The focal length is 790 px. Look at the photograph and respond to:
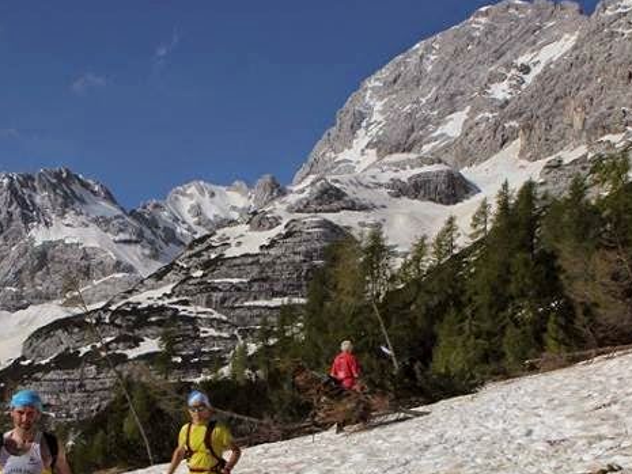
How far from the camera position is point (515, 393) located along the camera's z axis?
19672 millimetres

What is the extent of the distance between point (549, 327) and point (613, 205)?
21.8 m

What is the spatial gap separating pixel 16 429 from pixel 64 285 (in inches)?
1282

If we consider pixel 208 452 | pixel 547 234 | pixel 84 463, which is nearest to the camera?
pixel 208 452

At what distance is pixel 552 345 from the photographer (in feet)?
144

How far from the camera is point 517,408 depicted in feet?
55.0

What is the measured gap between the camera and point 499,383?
24518 mm

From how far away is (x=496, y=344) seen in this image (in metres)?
56.1

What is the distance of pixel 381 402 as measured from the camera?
20.7 m

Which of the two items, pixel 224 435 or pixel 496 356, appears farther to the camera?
pixel 496 356

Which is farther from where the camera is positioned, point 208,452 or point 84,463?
point 84,463

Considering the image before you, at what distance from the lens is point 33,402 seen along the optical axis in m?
6.74

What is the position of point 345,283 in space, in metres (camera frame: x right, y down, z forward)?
(2.22, 3.59, 61.29)

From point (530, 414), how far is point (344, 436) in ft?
16.6

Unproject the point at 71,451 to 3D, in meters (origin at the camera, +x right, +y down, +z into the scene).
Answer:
(-20.58, 18.04, 64.60)

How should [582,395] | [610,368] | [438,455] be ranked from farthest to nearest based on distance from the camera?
[610,368]
[582,395]
[438,455]

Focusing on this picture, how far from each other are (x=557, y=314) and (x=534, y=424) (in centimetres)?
3801

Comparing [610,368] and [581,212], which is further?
[581,212]

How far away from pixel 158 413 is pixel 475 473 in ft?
156

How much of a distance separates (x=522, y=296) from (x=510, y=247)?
10.2 m

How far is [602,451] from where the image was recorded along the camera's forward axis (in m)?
10.4

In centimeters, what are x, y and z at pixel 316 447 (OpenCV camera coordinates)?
(-2, 482, 1798)

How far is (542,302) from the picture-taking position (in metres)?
56.9
